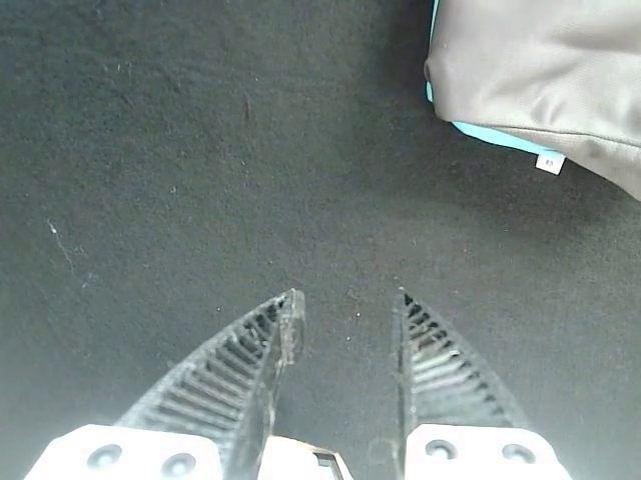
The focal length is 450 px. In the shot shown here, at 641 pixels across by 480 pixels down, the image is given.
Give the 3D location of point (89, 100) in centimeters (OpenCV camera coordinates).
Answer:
(-12.9, -7.6, 26.1)

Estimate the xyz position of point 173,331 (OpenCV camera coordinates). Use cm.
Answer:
(-8.2, 5.7, 26.5)

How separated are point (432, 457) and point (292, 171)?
20.8 centimetres

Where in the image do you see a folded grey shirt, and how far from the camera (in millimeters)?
(541, 70), 203 millimeters

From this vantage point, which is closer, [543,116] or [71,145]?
[543,116]

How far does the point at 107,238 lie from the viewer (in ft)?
0.861

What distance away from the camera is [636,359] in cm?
27.4

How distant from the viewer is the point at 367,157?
0.875 ft

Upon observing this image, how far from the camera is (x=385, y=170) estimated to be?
267 millimetres

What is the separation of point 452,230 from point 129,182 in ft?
0.622

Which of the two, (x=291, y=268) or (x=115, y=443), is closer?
(x=115, y=443)

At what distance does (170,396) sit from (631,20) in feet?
0.728

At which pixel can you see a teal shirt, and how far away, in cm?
[491, 135], 22.8 cm

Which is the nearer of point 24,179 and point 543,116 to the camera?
point 543,116

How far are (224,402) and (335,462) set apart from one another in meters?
0.207

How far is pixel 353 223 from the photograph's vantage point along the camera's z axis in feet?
0.876

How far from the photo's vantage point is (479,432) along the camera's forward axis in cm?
7.8

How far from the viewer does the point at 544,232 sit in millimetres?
271

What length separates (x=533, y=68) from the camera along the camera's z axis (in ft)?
0.662
